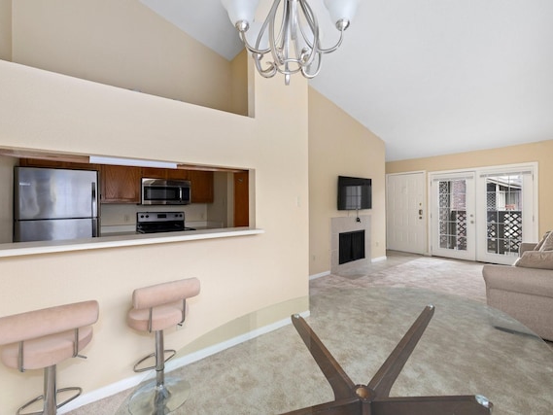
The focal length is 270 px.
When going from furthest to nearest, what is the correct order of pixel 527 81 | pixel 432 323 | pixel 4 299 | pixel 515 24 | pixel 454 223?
pixel 454 223 → pixel 527 81 → pixel 515 24 → pixel 432 323 → pixel 4 299

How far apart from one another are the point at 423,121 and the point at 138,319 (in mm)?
5177

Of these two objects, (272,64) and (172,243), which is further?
(172,243)

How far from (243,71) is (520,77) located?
3490mm

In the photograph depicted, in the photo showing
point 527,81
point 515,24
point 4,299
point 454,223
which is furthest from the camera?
point 454,223

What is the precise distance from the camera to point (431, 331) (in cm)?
195

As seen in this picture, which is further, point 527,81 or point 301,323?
point 527,81

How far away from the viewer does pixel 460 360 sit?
173 centimetres

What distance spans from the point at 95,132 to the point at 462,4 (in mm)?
3486

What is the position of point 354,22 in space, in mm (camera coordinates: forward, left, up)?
(3080, -894, 2127)

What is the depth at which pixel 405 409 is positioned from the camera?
1134 mm

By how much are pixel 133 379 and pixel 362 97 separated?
4.79 m

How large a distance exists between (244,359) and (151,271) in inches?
38.0

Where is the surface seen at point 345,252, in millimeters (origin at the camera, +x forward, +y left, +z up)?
(5165, -1331, -862)

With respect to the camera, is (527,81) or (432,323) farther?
(527,81)

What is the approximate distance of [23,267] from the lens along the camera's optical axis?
63.8 inches

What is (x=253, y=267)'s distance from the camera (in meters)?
2.69

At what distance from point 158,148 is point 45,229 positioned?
4.84 ft

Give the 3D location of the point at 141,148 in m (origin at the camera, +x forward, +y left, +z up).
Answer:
(2.03, 1.03, 0.45)

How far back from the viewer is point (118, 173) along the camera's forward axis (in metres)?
3.38

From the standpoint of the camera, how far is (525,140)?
4929 millimetres

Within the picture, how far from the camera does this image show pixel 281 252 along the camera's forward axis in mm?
2913

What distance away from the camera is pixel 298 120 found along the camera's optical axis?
121 inches
